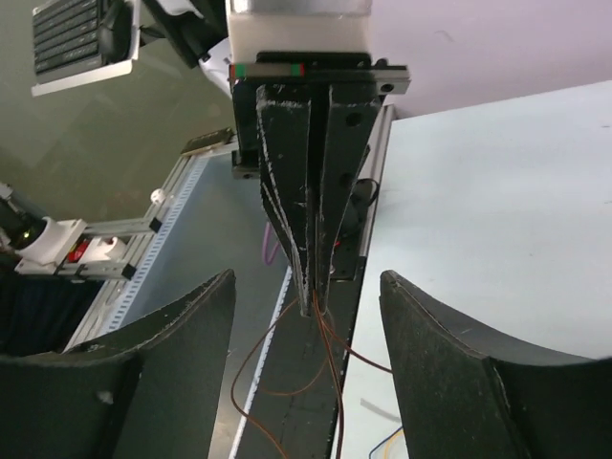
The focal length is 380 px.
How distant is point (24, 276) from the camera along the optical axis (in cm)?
93.5

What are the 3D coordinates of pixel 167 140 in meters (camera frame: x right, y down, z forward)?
(-0.556, -0.359, 1.453)

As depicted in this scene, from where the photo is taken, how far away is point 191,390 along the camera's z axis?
0.089 m

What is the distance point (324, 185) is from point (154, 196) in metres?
0.836

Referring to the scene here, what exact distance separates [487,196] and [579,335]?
22.5 centimetres

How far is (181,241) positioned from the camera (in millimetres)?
805

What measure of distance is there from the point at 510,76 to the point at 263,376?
65.7 centimetres

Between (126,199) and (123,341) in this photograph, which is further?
(126,199)

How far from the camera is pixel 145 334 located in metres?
0.082

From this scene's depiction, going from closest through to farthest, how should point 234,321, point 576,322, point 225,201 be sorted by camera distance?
1. point 576,322
2. point 234,321
3. point 225,201

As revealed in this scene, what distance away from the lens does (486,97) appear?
705 mm

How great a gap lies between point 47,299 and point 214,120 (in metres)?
0.753

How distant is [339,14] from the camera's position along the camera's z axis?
0.154 metres

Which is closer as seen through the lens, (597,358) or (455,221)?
(597,358)

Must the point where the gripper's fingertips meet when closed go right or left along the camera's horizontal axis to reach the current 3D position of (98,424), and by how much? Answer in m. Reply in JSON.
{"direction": "left", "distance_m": 0.031}

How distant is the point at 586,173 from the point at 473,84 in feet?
0.923

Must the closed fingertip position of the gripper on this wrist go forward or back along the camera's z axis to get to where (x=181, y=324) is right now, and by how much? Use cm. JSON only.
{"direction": "back", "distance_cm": 6.1}

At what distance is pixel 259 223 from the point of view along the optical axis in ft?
2.397

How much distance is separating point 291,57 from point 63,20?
2.734ft

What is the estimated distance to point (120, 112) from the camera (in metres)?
1.415

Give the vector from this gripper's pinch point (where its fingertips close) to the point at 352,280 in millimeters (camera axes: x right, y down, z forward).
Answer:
(64, 56, 408)

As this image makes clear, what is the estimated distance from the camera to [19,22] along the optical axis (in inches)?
46.94

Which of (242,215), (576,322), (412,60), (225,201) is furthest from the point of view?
(225,201)

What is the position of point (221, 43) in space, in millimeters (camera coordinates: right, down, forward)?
(-114, -242, 477)

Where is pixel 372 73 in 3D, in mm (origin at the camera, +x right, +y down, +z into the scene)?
(28, -72, 168)

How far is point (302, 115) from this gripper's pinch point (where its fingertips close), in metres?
0.070
